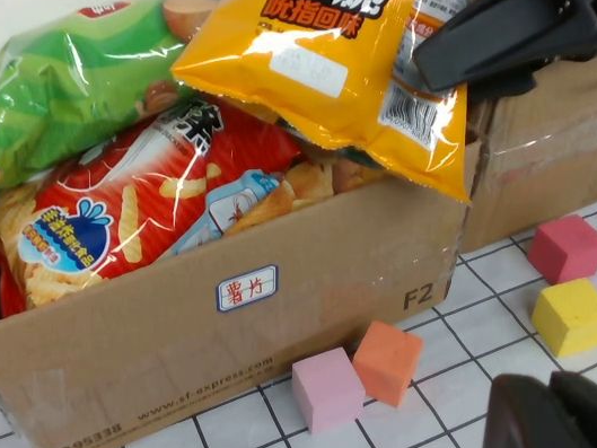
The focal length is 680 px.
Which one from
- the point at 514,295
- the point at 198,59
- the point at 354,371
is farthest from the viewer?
the point at 514,295

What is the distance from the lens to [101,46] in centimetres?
39.6

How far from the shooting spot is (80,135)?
393mm

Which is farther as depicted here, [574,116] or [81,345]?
[574,116]

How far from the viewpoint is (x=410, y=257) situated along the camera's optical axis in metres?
0.464

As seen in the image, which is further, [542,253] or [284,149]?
[542,253]

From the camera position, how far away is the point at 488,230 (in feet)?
1.797

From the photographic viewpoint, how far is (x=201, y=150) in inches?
15.53

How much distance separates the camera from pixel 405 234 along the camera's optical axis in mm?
443

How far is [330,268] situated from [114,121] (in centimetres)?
15.5

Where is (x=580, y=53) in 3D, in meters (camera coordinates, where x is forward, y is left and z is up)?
(0.329, -0.131, 0.079)

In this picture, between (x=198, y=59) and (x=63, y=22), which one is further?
(x=63, y=22)

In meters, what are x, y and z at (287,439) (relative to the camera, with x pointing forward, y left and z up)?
(0.441, 0.007, -0.141)

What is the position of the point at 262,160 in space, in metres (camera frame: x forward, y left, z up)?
(0.419, 0.022, 0.039)

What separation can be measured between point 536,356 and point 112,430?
295 millimetres

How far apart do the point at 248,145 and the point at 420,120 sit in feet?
0.390

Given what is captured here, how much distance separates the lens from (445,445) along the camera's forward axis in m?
0.440

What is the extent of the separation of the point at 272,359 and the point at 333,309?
0.053 m

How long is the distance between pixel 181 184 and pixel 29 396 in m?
0.140

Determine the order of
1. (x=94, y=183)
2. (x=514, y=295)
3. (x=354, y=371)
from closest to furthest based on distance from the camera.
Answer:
1. (x=94, y=183)
2. (x=354, y=371)
3. (x=514, y=295)

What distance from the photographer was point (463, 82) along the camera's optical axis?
0.318m

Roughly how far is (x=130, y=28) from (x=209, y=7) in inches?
1.91

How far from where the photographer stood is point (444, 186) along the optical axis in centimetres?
34.5
